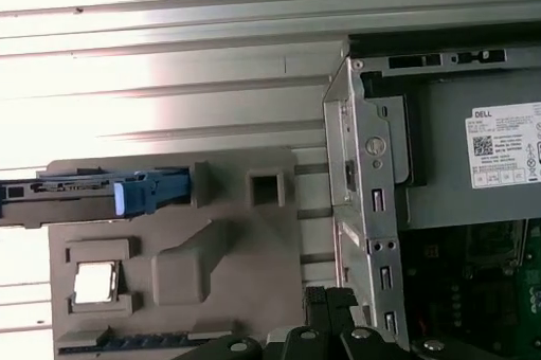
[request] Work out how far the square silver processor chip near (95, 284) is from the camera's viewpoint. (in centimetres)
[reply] Estimated at 35.3 centimetres.
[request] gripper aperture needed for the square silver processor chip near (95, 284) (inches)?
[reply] About 1.4 inches across.
